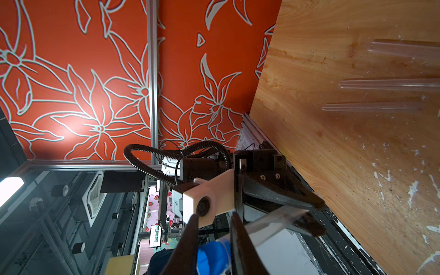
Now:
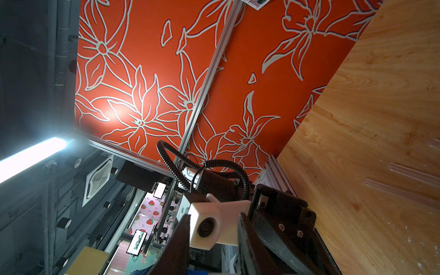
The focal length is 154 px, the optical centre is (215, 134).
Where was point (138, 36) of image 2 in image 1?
[49, 29]
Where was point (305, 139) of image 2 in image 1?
[268, 86]
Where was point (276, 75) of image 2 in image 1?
[223, 28]
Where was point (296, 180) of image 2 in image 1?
[269, 128]
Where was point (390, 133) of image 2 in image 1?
[336, 50]
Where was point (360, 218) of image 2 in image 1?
[324, 143]
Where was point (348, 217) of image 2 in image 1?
[315, 145]
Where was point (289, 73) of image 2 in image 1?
[236, 21]
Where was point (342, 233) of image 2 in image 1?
[312, 162]
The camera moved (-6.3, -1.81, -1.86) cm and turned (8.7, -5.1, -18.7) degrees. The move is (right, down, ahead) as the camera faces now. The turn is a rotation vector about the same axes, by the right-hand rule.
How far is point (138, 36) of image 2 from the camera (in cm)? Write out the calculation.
Match in image 1: (49, 29)
Lens distortion: small, but non-square pixels can throw off triangulation
Depth ≈ 56.4 cm
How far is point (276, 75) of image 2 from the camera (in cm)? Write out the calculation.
Match in image 1: (223, 28)
Lens distortion: small, but non-square pixels can throw off triangulation
Depth ≈ 61.9 cm
